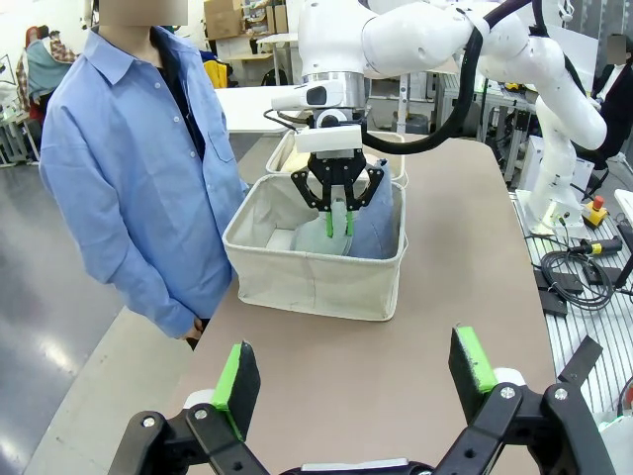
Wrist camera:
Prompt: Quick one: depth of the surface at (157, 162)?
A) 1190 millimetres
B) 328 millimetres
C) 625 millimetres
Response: C

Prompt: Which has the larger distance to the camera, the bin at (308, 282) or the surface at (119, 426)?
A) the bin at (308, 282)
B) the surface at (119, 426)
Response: B

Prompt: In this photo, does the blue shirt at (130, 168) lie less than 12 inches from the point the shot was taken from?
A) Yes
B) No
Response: B

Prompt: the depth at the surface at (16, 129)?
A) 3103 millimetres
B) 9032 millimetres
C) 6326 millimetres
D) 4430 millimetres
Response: A

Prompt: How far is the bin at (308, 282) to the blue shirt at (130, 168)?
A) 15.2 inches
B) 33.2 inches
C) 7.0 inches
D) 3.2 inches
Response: A

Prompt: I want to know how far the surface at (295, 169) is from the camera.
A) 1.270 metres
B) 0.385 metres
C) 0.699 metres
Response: C

